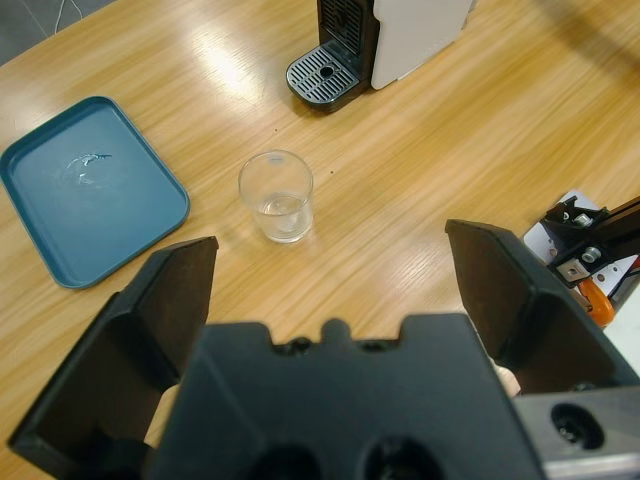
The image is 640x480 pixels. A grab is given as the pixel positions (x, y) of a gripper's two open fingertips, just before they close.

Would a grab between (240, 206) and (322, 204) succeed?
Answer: Yes

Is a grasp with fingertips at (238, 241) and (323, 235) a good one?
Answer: No

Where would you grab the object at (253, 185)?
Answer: [[246, 219], [319, 202]]

